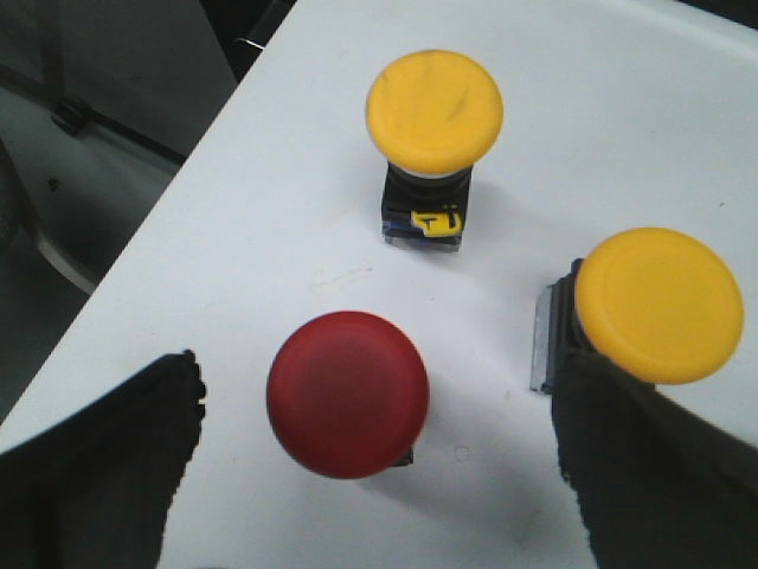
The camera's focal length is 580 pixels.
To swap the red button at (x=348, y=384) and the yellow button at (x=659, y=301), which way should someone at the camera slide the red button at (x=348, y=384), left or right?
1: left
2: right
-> 2
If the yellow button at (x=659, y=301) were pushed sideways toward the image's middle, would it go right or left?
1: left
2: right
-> 1
